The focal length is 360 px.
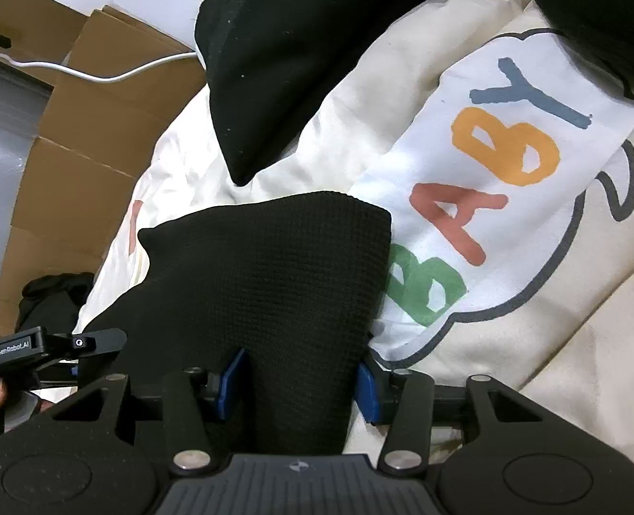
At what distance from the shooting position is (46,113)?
1.255 ft

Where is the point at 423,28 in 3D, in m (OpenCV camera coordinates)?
(0.057, -0.120, 0.155)

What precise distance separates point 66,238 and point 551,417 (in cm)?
72.7

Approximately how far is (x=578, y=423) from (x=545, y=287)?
0.142 feet

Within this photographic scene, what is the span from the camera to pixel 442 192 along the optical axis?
0.138m

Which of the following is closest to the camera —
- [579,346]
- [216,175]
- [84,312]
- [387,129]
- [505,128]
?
[579,346]

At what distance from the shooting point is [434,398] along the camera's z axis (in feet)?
0.281

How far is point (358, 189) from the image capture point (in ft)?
0.521

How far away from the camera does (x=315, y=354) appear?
124mm

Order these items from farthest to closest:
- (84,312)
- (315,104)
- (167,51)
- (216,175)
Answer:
(84,312), (167,51), (216,175), (315,104)

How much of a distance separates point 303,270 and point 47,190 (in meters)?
0.573

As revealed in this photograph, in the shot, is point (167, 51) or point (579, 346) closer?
point (579, 346)

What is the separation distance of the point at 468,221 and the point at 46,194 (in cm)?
62.7

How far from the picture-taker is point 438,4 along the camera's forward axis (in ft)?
0.503

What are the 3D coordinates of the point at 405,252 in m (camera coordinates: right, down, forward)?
(0.037, -0.002, 0.147)

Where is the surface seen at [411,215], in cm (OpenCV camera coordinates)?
(3.9, -1.7, 14.4)

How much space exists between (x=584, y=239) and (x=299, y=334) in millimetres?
104

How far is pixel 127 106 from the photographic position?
0.428 meters

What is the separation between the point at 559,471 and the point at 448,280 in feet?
0.304

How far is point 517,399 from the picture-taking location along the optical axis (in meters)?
0.073

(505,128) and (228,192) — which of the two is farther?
(228,192)

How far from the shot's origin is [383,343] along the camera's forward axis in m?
0.127

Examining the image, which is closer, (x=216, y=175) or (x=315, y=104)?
(x=315, y=104)
